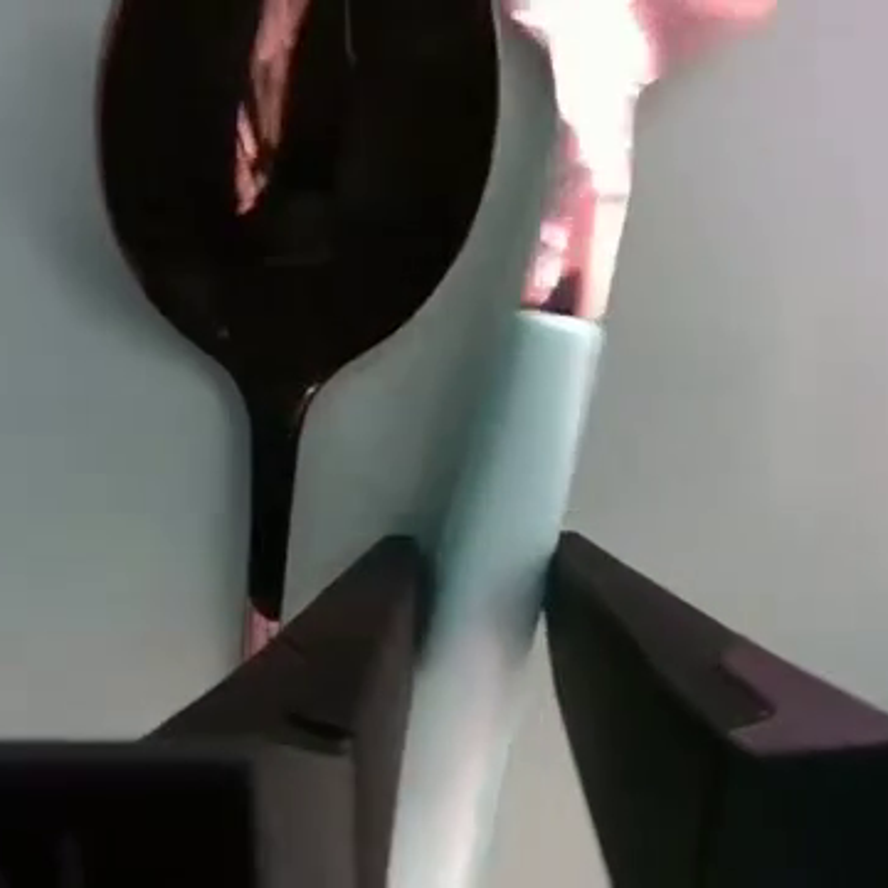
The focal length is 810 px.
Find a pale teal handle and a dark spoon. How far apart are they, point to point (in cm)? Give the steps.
Pale teal handle: at (516, 469), depth ≈ 9.4 cm
Dark spoon: at (287, 262), depth ≈ 8.5 cm
Difference in the image plane ≈ 3.4 cm
Depth difference = 9.4 - 8.5 = 0.9 cm
Distance = sqrt(difference in the image plane^2 + depth difference^2) = sqrt(3.4^2 + 0.9^2) = 3.5 cm
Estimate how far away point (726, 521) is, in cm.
11.2
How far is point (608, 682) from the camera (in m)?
0.08
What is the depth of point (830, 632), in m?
0.12
